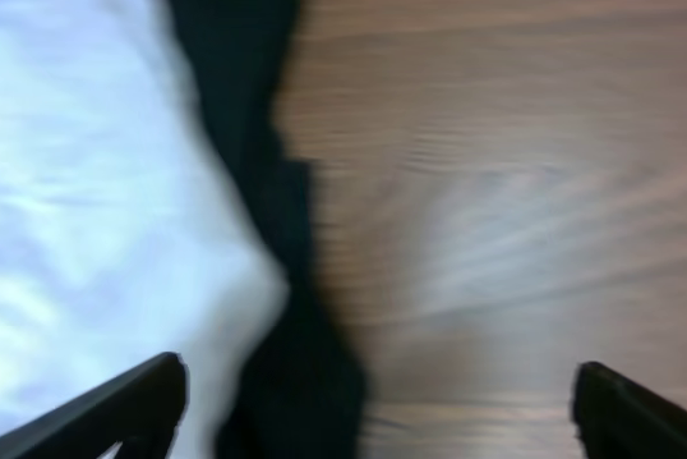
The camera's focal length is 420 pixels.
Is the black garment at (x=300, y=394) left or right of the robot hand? Left
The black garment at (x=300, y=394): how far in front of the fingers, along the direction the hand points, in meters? 0.086 meters
